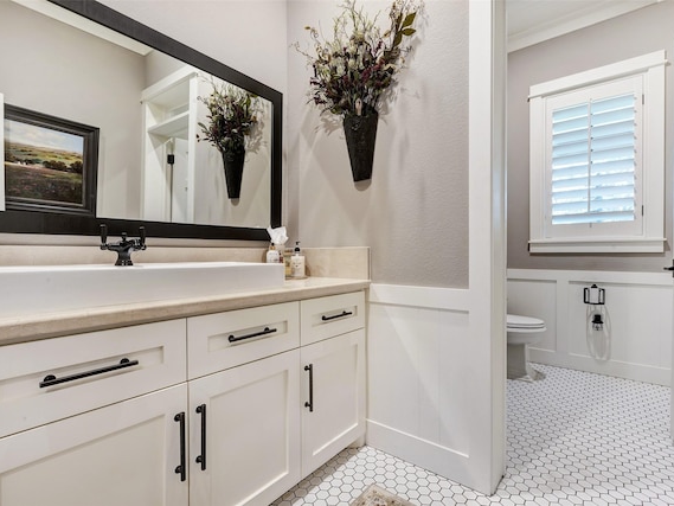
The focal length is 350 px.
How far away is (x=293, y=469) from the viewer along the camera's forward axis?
1.31 m

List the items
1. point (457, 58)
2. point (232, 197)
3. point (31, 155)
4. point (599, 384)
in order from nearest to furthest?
point (31, 155) → point (457, 58) → point (232, 197) → point (599, 384)

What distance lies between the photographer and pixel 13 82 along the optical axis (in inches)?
44.8

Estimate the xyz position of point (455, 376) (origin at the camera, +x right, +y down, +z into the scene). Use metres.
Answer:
(0.49, 0.51, 1.46)

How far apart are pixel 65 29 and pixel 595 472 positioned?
2677 millimetres

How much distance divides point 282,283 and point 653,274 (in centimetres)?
266

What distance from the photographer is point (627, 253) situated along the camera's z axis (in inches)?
101

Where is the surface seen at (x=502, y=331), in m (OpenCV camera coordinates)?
(0.68, 0.32, 1.44)

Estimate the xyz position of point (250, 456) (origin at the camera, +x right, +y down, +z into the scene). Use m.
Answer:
(-0.28, 0.67, 1.16)

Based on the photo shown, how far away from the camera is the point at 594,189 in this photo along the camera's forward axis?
8.79ft

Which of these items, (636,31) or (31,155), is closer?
(31,155)

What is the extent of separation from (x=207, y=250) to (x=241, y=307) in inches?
24.6

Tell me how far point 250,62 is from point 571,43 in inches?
101

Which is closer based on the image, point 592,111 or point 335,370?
point 335,370

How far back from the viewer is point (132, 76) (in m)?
1.41

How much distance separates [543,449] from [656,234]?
182 centimetres

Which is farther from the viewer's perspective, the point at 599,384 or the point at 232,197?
the point at 599,384

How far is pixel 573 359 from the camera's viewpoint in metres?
2.78

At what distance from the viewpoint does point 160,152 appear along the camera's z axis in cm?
149

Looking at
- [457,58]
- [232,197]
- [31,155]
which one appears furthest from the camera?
[232,197]

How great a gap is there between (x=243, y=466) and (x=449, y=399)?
84 centimetres

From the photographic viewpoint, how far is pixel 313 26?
1927 millimetres

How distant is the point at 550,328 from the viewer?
9.46 feet
